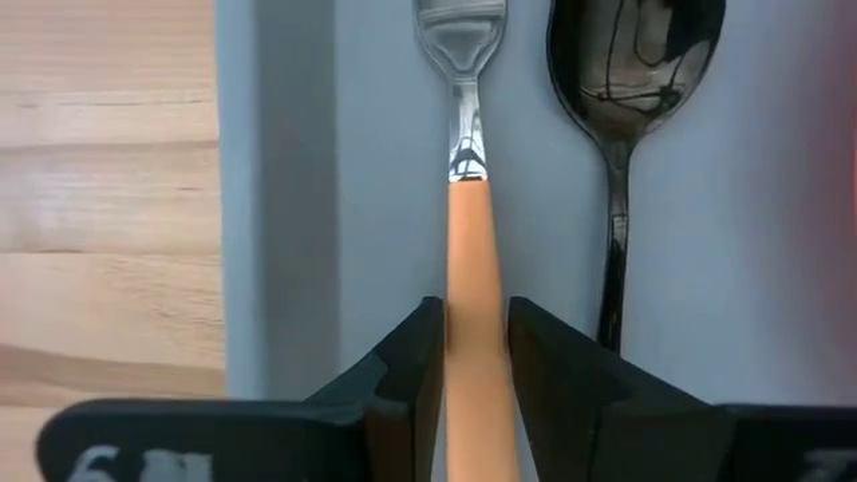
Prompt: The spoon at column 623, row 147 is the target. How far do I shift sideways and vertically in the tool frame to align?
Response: 0.038 meters to the right / 0.041 meters up

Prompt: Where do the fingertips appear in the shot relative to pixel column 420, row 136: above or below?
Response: below

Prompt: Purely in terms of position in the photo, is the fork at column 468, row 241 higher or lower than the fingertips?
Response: higher

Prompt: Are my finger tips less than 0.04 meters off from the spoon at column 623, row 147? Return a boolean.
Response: false

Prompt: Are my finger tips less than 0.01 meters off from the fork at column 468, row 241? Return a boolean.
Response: false

